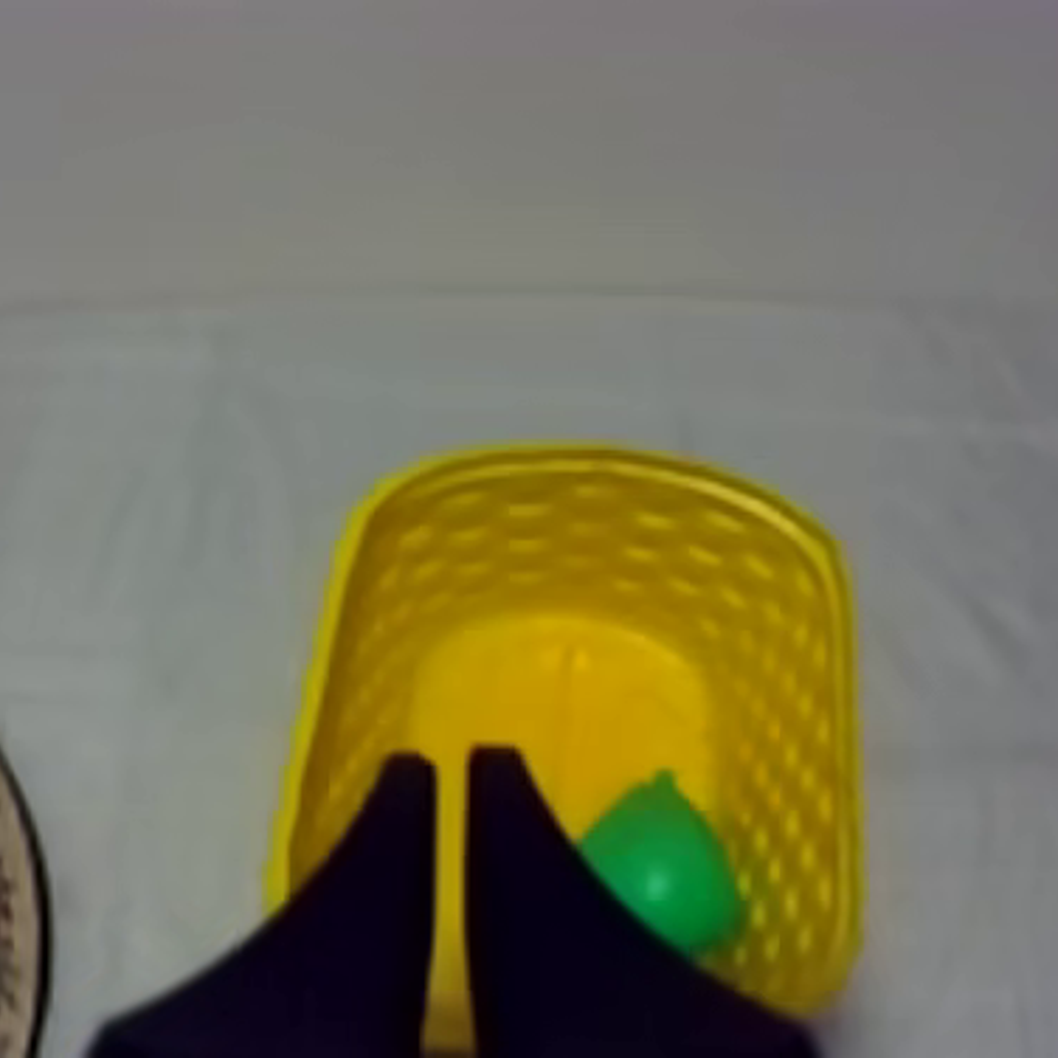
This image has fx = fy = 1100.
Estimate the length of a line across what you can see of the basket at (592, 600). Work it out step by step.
Physical size ≈ 18.0 cm
Edges: (294, 747), (856, 747)
Size in the image = 856 - 294 = 562 px
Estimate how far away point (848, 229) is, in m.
0.534
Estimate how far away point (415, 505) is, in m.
0.393
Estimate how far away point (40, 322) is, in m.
0.564
